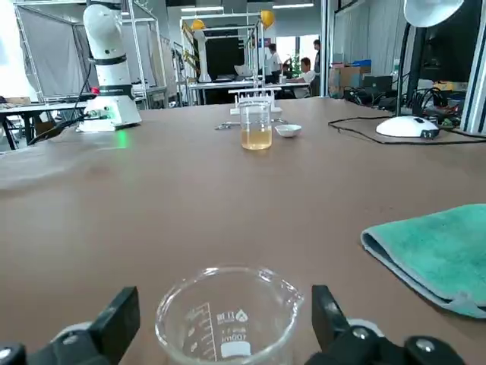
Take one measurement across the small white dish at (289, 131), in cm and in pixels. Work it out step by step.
Actual size ≈ 5.9 cm
Edges: (276, 131), (300, 131)
Apparent size = 300 - 276 = 24 px
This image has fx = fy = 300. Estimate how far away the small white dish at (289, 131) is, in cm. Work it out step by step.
Distance from the camera = focal length × actual size / apparent size = 300 × 5.9 / 24 = 73.8 cm
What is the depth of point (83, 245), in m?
0.314
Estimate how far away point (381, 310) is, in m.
0.208
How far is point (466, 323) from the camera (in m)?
0.193
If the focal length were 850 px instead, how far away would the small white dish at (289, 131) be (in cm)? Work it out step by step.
Distance from the camera = focal length × actual size / apparent size = 850 × 5.9 / 24 = 209.0 cm
